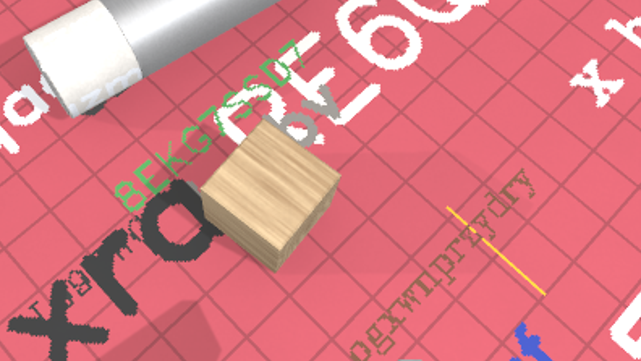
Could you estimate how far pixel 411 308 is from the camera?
149 mm

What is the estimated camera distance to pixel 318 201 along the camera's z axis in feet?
0.441

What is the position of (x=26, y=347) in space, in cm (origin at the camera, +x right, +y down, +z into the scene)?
(-6.1, 3.5, 13.7)

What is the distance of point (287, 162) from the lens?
136 mm

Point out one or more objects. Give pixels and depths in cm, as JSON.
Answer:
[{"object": "battery", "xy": [175, 7], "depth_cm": 14.7}, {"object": "cube", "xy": [269, 195], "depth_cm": 13.4}]

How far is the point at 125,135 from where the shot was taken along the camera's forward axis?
0.156 meters

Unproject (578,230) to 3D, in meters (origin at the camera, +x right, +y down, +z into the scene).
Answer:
(0.057, 0.011, 0.160)

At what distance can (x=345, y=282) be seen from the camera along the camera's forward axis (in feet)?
0.491

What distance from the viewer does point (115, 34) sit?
0.143 metres

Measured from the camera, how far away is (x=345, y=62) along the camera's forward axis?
169mm

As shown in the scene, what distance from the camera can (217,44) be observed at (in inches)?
6.59
